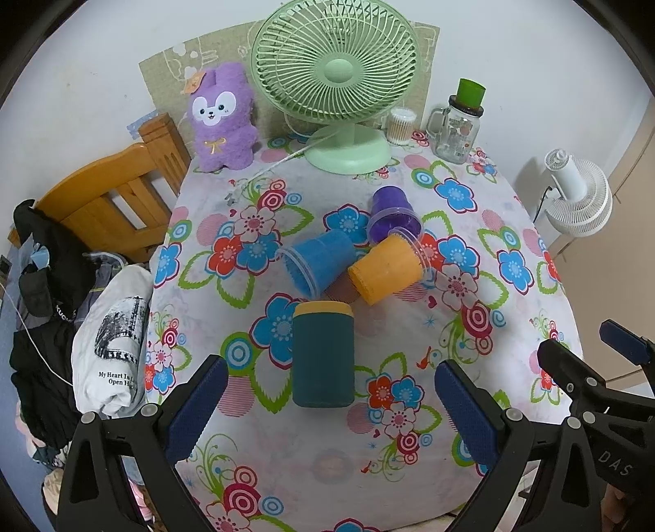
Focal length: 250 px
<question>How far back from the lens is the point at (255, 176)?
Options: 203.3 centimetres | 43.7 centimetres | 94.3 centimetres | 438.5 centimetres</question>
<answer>43.7 centimetres</answer>
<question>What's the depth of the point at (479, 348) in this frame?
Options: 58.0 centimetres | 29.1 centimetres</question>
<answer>29.1 centimetres</answer>
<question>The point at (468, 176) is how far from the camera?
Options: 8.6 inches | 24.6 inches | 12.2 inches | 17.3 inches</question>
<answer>17.3 inches</answer>
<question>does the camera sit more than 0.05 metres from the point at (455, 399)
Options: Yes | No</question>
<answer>Yes</answer>
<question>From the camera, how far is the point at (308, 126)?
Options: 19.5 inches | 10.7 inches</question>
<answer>19.5 inches</answer>
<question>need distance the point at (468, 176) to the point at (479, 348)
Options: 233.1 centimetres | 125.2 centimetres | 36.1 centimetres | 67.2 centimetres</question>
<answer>36.1 centimetres</answer>
